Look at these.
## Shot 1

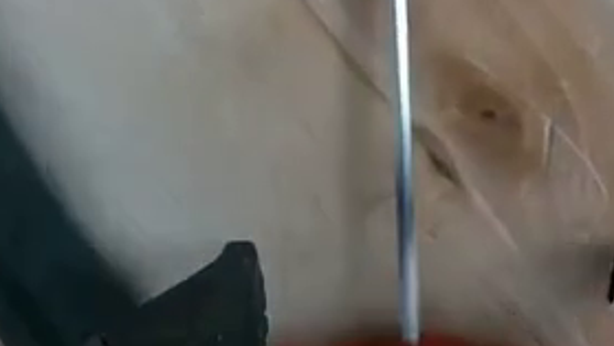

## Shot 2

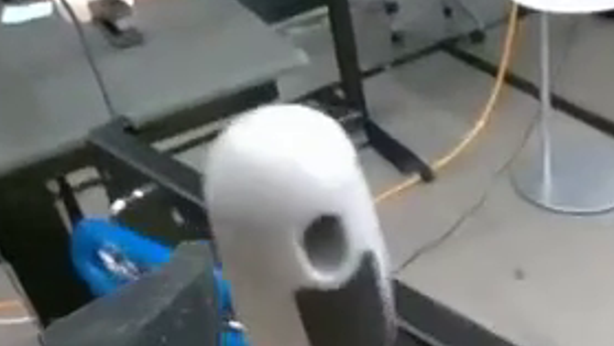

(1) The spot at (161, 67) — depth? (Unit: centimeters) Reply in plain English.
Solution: About 94.6 centimetres.
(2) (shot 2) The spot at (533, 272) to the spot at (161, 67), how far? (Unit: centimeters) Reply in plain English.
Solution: Close to 129.7 centimetres.
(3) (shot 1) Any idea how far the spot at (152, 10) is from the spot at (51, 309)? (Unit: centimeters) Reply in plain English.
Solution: Roughly 6.0 centimetres in a straight line.
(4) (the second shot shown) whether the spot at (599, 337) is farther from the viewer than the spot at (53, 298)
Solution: yes
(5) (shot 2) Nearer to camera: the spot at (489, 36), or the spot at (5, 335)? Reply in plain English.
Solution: The spot at (5, 335) is closer.
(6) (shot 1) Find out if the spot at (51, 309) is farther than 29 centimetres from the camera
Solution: no
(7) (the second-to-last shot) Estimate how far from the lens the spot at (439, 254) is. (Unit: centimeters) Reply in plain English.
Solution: Estimated at 11.5 centimetres.
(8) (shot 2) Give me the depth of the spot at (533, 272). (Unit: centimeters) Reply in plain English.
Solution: About 188.2 centimetres.
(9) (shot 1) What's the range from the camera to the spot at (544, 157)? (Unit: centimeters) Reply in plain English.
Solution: I'd say 10.5 centimetres.
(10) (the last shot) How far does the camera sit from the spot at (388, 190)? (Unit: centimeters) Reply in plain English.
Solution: Roughly 232.4 centimetres from the viewpoint.
